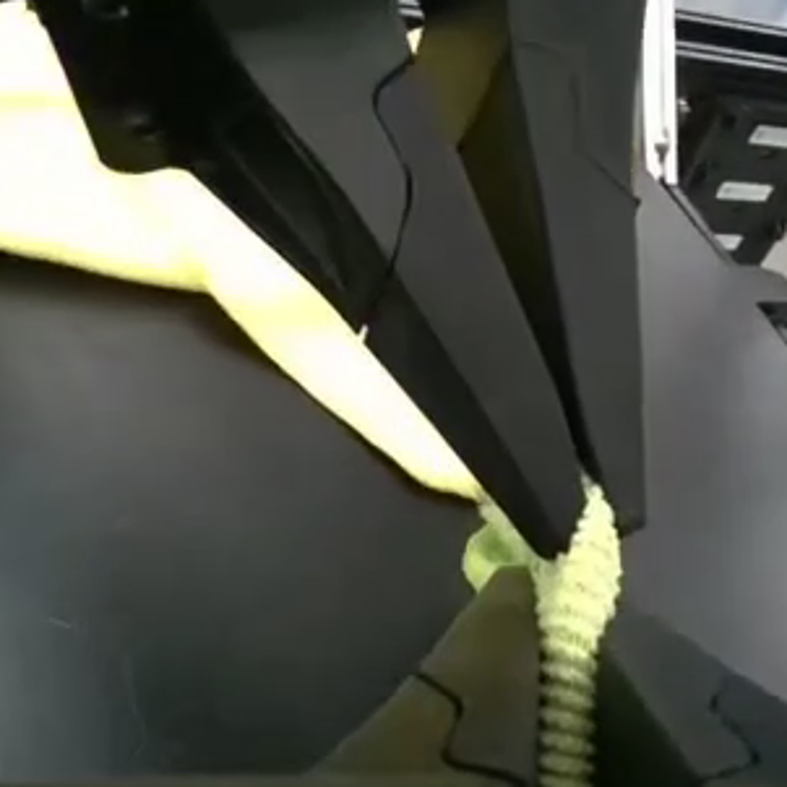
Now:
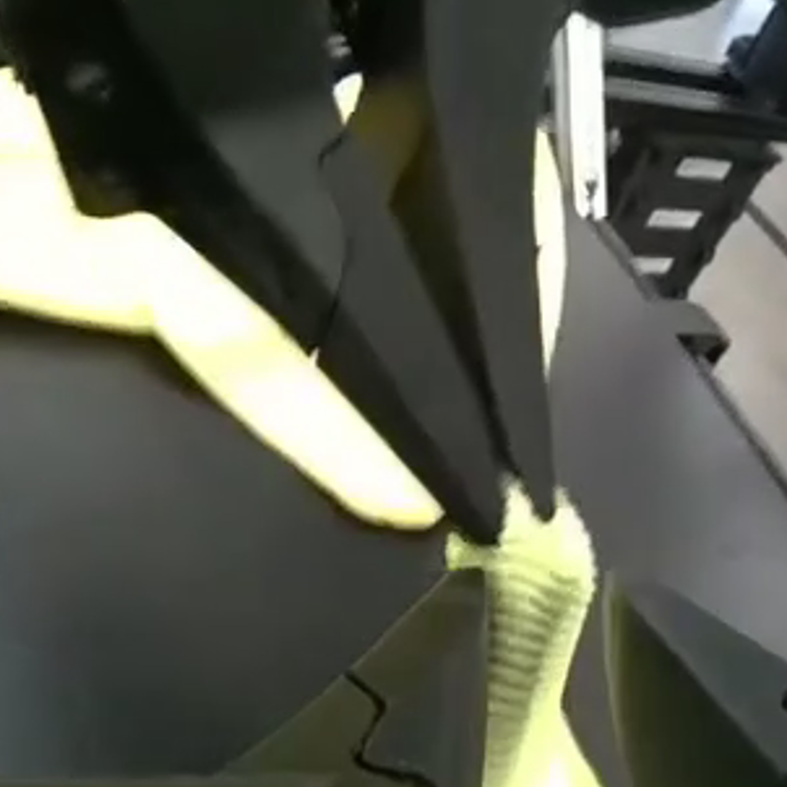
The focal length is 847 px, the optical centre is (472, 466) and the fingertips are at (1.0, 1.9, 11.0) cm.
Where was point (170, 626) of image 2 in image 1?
[220, 604]
